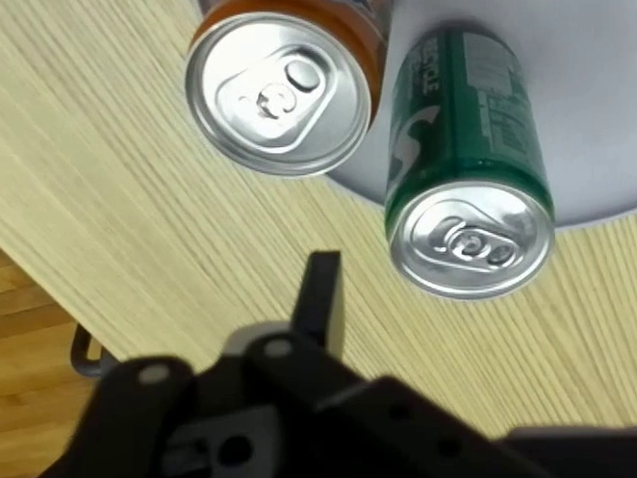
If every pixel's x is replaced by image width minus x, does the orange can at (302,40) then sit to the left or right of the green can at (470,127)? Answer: Right
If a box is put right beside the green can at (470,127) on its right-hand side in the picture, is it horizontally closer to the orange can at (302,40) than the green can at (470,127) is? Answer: No
